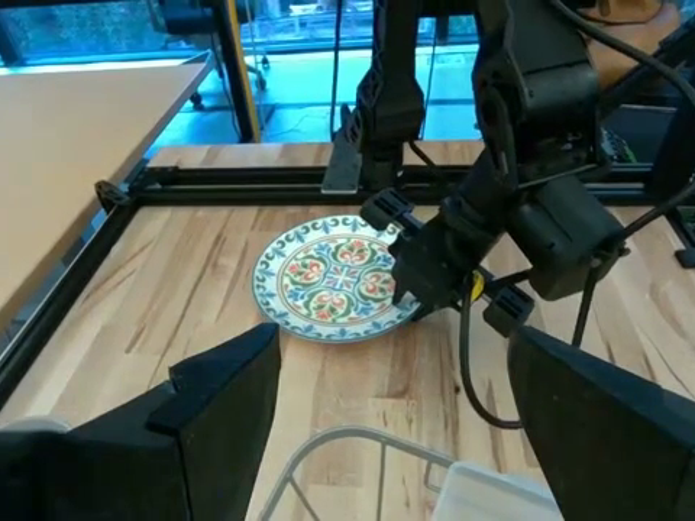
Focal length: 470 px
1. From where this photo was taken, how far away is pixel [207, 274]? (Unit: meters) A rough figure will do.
0.59 m
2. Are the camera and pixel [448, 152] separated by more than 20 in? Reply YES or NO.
YES
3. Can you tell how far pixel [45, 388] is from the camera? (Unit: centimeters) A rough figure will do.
47 cm
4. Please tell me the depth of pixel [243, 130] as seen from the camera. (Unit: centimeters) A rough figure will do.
214 cm
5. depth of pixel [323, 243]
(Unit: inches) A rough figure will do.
24 in
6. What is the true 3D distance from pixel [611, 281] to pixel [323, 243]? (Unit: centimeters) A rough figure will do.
34 cm
